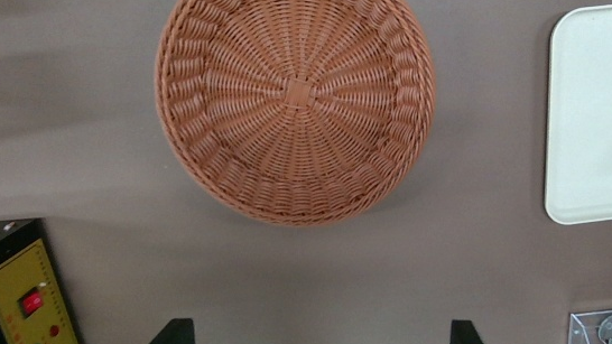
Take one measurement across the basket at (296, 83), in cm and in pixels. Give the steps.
Real size ≈ 28.5 cm
Opposite edges: (156, 84), (433, 84)
Size in pixels = 433 − 156 = 277 px
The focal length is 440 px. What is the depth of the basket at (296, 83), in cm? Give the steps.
Depth = focal length × real size / size in pixels = 440 × 28.5 / 277 = 45.3 cm
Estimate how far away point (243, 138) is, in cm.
51.1
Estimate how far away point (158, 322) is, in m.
0.603
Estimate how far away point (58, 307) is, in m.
0.562
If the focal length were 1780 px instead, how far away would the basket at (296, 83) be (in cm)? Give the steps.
Depth = focal length × real size / size in pixels = 1780 × 28.5 / 277 = 183.1 cm
